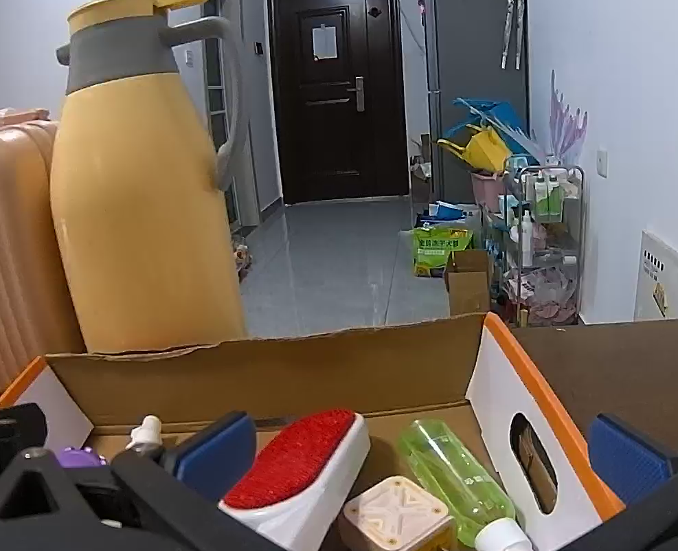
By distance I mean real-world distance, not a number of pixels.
Prompt: For the log: distance between the spot at pixel [374, 36] and the spot at pixel [53, 370]?
Response: The straight-line distance between the spot at pixel [374, 36] and the spot at pixel [53, 370] is 435.8 cm.

Prompt: Tell me the distance between the camera and the spot at pixel [494, 339].
Response: Looking through the camera, the spot at pixel [494, 339] is about 30.6 cm away.

Prompt: From the camera's point of view, which is nearer: the spot at pixel [374, 36] or the spot at pixel [152, 328]?
Response: Between the spot at pixel [374, 36] and the spot at pixel [152, 328], the one that comes first in depth is the spot at pixel [152, 328].

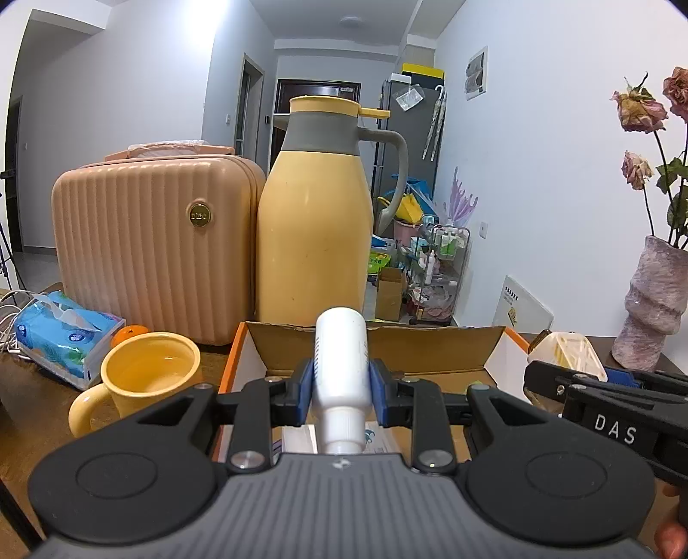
Prompt: For the log: distance between the spot at pixel [373, 113] and the spot at pixel [219, 524]?
Response: The straight-line distance between the spot at pixel [373, 113] and the spot at pixel [219, 524] is 37.8 cm.

Prompt: Tell me the distance between the camera and the spot at pixel [339, 11].
Response: Looking through the camera, the spot at pixel [339, 11] is about 257.5 cm away.

Prompt: From the camera's point of view, which is nearer: the spot at pixel [373, 113] or the spot at pixel [280, 84]?
Response: Between the spot at pixel [373, 113] and the spot at pixel [280, 84], the one that comes first in depth is the spot at pixel [373, 113].

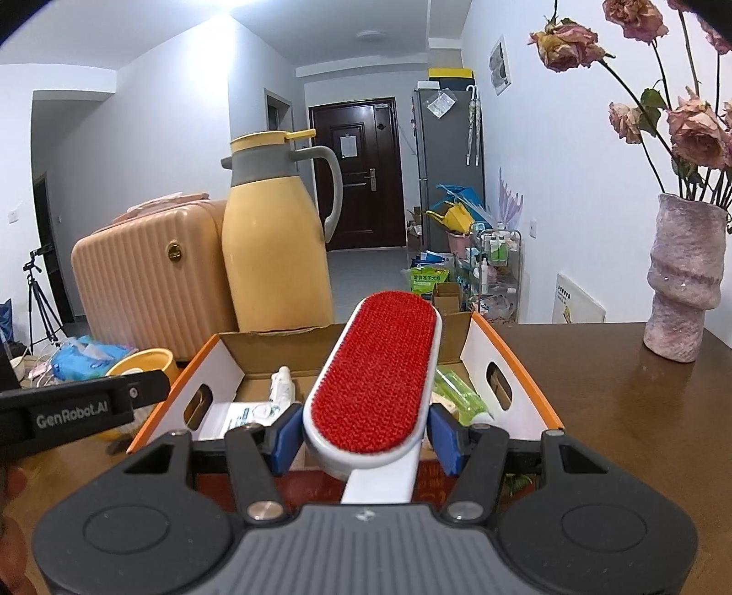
Prompt: For the log: distance between the spot at pixel [149, 566] and the spot at pixel [348, 94]?
Response: The straight-line distance between the spot at pixel [149, 566] and the spot at pixel [348, 94] is 489.9 cm.

Prompt: Tell me the distance between the camera and the spot at pixel [149, 566].
Response: Looking through the camera, the spot at pixel [149, 566] is about 3.5 cm away.

Prompt: From the camera's point of view, which is nearer: the spot at pixel [571, 202] or the spot at pixel [348, 94]?
Response: Between the spot at pixel [571, 202] and the spot at pixel [348, 94], the one that comes first in depth is the spot at pixel [571, 202].

